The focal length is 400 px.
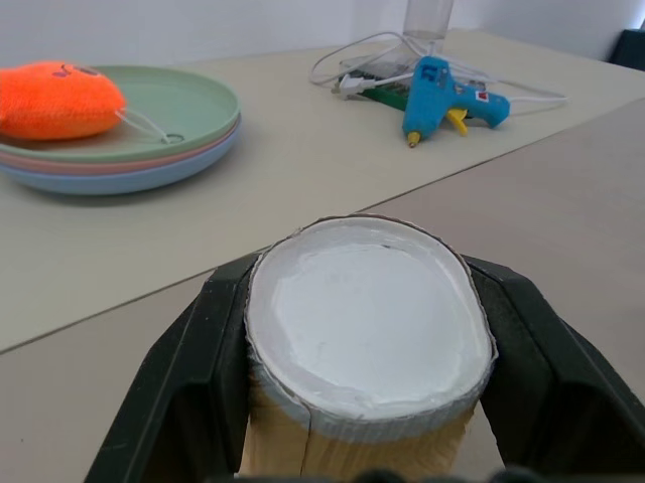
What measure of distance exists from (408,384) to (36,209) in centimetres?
28.3

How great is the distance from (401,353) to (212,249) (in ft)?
0.627

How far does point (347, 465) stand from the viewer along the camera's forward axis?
2.70 inches

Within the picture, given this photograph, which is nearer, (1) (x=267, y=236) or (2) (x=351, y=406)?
(2) (x=351, y=406)

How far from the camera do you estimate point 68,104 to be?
273 millimetres

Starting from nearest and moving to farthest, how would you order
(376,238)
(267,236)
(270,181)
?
(376,238)
(267,236)
(270,181)

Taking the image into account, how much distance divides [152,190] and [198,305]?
24.1cm

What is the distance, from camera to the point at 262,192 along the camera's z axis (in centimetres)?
29.6

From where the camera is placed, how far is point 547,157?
0.378m

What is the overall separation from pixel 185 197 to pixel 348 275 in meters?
0.228

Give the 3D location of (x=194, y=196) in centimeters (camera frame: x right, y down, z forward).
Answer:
(-9.1, -3.2, 28.4)

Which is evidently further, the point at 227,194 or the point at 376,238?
the point at 227,194

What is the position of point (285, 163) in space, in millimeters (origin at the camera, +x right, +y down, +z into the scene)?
(-30, -66, 335)

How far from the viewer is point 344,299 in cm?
7.8

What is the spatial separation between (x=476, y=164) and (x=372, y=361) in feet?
1.082

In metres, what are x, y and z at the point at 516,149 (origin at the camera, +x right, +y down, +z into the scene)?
(0.191, -0.091, 0.390)

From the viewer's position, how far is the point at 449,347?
7.0 centimetres

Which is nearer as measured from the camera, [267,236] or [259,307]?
[259,307]

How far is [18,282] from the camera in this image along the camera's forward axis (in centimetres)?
21.1

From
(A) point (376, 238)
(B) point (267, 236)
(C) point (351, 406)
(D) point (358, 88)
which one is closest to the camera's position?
(C) point (351, 406)

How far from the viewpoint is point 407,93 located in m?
0.453

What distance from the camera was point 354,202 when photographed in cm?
29.4

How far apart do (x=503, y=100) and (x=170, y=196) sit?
0.347 m
